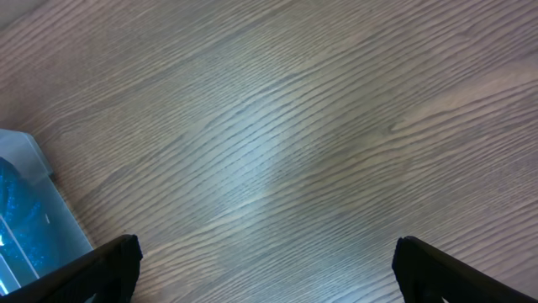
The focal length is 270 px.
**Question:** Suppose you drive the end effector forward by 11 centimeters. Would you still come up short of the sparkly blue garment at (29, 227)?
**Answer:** yes

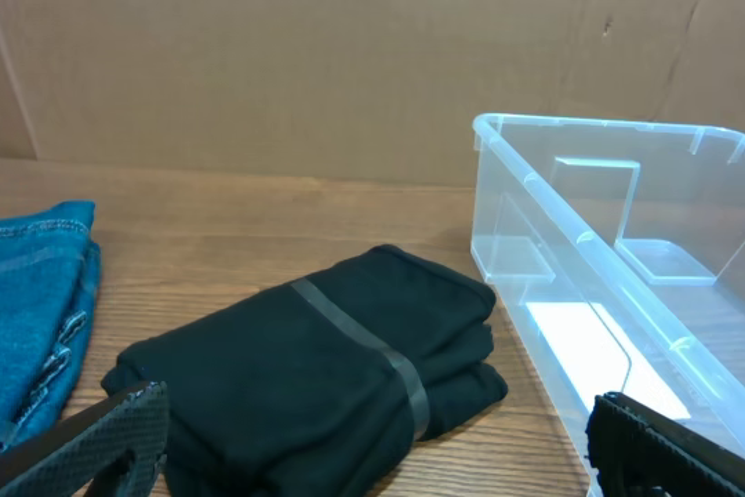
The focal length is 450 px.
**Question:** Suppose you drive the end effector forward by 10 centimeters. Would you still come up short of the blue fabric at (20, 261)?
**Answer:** yes

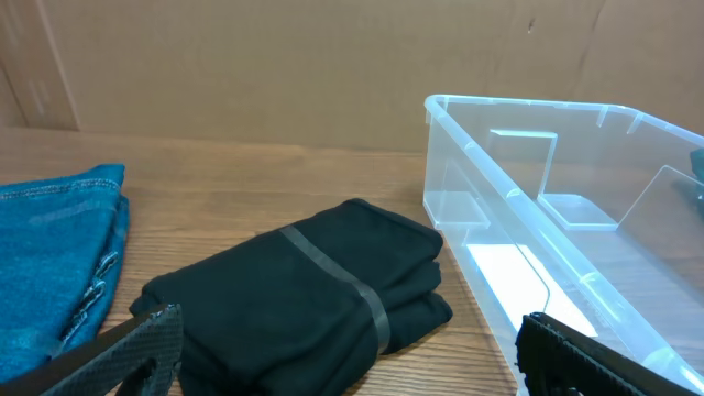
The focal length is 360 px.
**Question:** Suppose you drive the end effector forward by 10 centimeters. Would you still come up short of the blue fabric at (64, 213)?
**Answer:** yes

